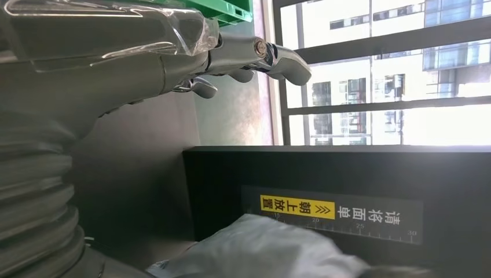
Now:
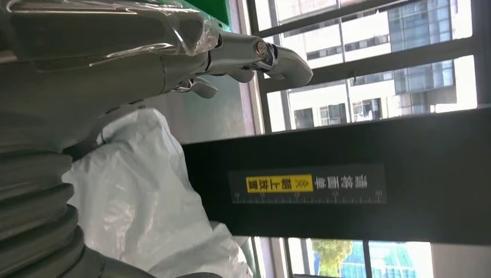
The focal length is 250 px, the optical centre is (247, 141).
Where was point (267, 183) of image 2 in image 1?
[283, 204]
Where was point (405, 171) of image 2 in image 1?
[449, 214]
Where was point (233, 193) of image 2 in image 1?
[244, 208]
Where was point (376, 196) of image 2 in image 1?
[408, 235]
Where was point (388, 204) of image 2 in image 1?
[422, 245]
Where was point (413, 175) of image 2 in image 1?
[458, 219]
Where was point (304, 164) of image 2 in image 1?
[327, 189]
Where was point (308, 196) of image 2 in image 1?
[329, 225]
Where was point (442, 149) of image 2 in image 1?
out of view
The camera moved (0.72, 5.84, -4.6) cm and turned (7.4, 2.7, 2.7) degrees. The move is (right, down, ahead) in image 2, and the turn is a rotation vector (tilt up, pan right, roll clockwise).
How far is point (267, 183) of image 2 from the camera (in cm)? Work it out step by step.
Match in image 1: (283, 204)
Lens distortion: small
Corrected for the turn = (283, 204) rotated by (-7.4, -2.7, -2.7) degrees = (276, 238)
Shift in y = 238 − 183 = 55 px
Pixels from centre = 238 − 141 = 97 px
Depth = (focal length × move down − pixels from centre × move ahead) ÷ shift = (250 × 5.84 − 97 × (-4.6)) ÷ 55 = (1460 − (-446.2)) ÷ 55 = 1906.2 ÷ 55 = 34.7 cm
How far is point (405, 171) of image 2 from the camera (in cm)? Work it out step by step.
Match in image 1: (449, 214)
Lens distortion: small
Corrected for the turn = (449, 214) rotated by (-7.4, -2.7, -2.7) degrees = (442, 237)
Shift in y = 237 − 171 = 66 px
Pixels from centre = 237 − 141 = 96 px
Depth = (focal length × move down − pixels from centre × move ahead) ÷ shift = (250 × 5.84 − 96 × (-4.6)) ÷ 66 = (1460 − (-441.6)) ÷ 66 = 1901.6 ÷ 66 = 28.8 cm
